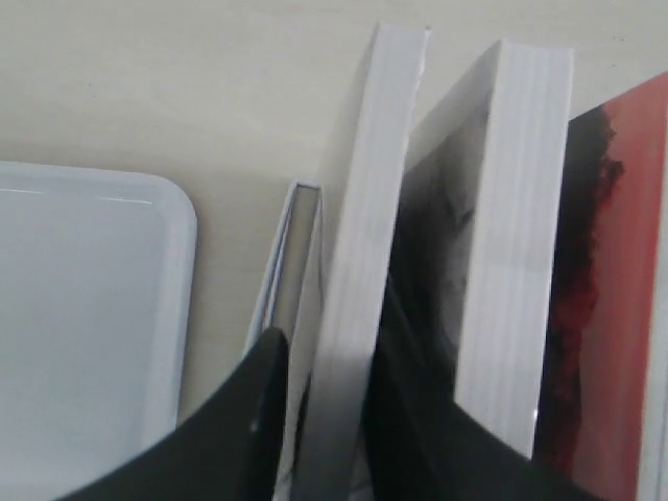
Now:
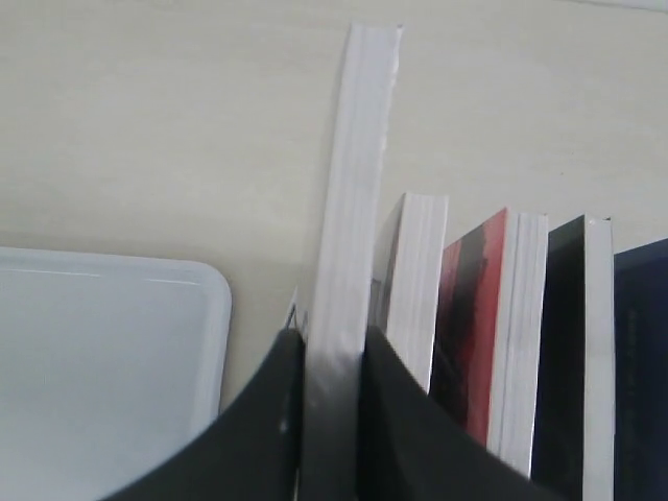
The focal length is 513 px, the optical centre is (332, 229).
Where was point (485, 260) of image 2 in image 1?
[615, 165]
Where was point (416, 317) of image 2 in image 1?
[520, 259]
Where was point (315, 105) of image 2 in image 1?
out of view
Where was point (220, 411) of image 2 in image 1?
[186, 359]
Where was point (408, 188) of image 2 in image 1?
[421, 83]
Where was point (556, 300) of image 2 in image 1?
out of view
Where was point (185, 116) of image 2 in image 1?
out of view
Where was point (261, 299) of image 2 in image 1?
[234, 222]
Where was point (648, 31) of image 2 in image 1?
out of view
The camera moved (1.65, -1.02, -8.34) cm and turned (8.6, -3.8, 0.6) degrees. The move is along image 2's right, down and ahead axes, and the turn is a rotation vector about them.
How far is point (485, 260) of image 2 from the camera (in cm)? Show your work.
In image 1: (615, 165)
Lens distortion: small
Corrected for the turn = (615, 165) rotated by (-8.6, 3.8, -0.6) degrees = (658, 238)
Parallax in x = 658 - 485 = 173 px
Pixels from centre = 658 - 332 = 326 px
Depth = (focal length * move right - pixels from centre * move ahead) / parallax = (513 * 1.65 - 326 * (-8.34)) / 173 = (846.45 - (-2718.84)) / 173 = 3565.29 / 173 = 20.6 cm
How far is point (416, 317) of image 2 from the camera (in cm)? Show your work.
In image 1: (520, 259)
Lens distortion: small
Corrected for the turn = (520, 259) rotated by (-8.6, 3.8, -0.6) degrees = (565, 337)
Parallax in x = 565 - 416 = 149 px
Pixels from centre = 565 - 332 = 233 px
Depth = (focal length * move right - pixels from centre * move ahead) / parallax = (513 * 1.65 - 233 * (-8.34)) / 149 = (846.45 - (-1943.22)) / 149 = 2789.67 / 149 = 18.7 cm
